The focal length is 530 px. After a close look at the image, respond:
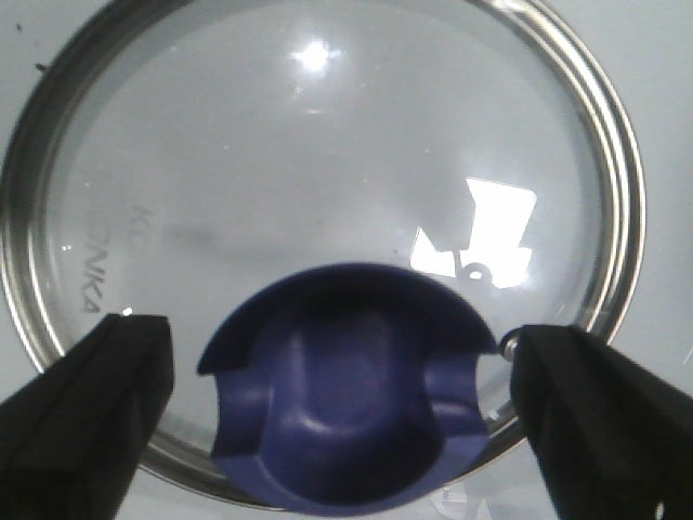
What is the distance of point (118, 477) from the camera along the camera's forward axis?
83 millimetres

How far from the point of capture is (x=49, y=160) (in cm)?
13.5

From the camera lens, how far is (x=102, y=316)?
0.507 feet

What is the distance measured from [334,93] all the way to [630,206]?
0.285ft

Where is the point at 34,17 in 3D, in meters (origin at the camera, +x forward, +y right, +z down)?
(0.123, -0.071, -0.050)

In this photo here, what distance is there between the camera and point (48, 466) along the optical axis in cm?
6.9

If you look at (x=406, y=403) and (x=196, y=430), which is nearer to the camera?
(x=406, y=403)

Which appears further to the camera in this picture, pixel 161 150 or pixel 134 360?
pixel 161 150

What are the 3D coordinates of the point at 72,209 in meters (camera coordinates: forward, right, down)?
(0.141, -0.072, -0.007)

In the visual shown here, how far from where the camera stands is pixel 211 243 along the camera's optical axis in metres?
0.15

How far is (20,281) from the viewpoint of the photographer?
0.469 feet

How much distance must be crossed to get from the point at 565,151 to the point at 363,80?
2.30 inches

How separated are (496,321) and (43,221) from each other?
0.13 m

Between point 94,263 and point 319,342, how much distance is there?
0.08 meters

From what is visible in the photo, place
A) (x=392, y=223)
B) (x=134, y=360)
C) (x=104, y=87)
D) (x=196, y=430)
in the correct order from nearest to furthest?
1. (x=134, y=360)
2. (x=104, y=87)
3. (x=392, y=223)
4. (x=196, y=430)

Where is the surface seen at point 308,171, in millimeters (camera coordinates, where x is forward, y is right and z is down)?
(142, -10, -18)

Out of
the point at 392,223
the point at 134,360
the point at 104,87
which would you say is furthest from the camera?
the point at 392,223

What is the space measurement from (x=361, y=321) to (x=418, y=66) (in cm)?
6.8

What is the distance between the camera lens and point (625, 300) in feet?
0.52

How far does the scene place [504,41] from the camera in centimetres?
13.3

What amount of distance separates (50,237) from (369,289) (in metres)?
0.10

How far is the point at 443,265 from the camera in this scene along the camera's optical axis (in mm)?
157

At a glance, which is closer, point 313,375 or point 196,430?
point 313,375
